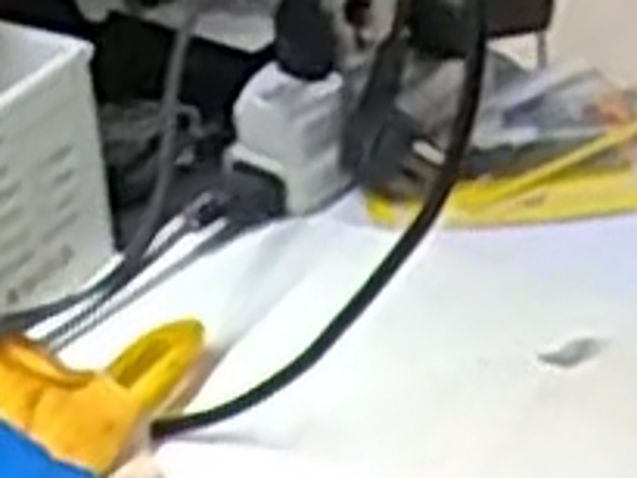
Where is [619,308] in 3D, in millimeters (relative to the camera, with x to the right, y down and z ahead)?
(115, 27, 722)

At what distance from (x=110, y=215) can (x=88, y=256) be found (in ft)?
0.064

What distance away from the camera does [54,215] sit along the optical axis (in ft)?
2.459

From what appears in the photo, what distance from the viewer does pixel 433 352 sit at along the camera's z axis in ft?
2.279

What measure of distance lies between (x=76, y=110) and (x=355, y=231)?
0.133 meters

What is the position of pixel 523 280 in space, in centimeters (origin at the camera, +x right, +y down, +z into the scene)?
(8.0, 1.6, 73.5)

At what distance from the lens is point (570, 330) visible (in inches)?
28.08

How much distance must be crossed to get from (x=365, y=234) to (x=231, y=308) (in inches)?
2.53

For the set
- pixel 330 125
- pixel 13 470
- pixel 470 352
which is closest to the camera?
pixel 13 470

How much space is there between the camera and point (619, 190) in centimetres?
79.9

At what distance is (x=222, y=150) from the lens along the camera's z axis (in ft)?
2.777

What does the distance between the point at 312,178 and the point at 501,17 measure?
0.192m

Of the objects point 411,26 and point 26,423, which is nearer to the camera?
point 26,423

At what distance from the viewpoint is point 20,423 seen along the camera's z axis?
0.644 meters

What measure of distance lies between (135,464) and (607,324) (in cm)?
18.8

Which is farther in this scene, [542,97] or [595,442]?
[542,97]

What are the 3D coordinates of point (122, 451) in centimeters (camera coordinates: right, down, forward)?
(-6.7, 7.3, 65.2)

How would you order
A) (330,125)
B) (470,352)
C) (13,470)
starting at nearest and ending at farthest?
(13,470)
(470,352)
(330,125)

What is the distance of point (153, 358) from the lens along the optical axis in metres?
0.684

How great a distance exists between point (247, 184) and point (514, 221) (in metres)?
0.117

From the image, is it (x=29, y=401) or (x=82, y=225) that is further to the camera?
(x=82, y=225)

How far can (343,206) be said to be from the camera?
2.631ft

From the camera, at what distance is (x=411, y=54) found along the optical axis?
33.48 inches
